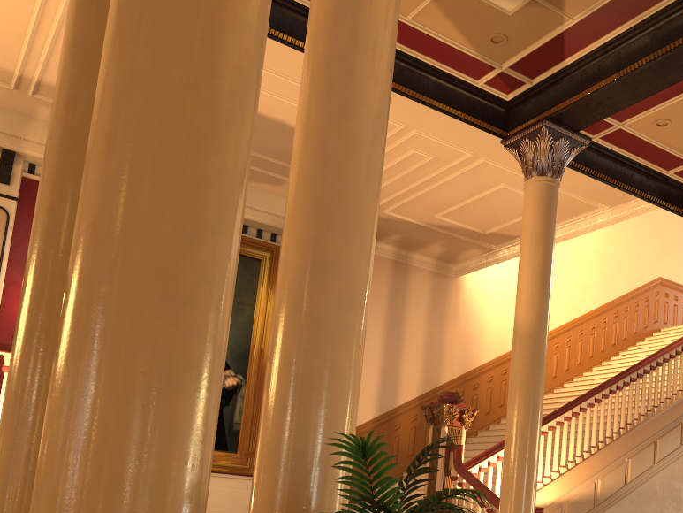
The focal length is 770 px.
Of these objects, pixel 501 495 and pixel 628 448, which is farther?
pixel 628 448

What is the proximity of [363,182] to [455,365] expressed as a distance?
10861 mm

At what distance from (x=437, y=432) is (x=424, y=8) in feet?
13.8

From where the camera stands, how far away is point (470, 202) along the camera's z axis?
36.5 ft

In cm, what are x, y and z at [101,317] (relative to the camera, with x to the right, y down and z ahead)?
(-47, 12, 155)

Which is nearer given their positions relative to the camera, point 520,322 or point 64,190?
point 64,190

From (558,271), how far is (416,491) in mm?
6025

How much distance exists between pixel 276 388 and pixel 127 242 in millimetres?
1194

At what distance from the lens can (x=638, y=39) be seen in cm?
703

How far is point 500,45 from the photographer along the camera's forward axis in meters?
7.47

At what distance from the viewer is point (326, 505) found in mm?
2522

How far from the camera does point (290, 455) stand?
100 inches

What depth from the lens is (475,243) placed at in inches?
498

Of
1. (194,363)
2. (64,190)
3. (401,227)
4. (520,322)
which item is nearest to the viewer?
(194,363)

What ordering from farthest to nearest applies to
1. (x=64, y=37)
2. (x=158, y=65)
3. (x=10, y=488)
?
(x=64, y=37) → (x=10, y=488) → (x=158, y=65)

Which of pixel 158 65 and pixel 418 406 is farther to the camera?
pixel 418 406

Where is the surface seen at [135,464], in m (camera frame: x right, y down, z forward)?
(-0.39, 0.40, 1.46)

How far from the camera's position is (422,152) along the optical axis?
986cm

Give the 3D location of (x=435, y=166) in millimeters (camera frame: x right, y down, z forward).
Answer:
(1187, -1123, 10214)

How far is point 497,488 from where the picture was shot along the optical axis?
851cm

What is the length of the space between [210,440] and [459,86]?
695cm

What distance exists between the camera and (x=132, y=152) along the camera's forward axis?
5.41 feet

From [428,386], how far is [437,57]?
261 inches
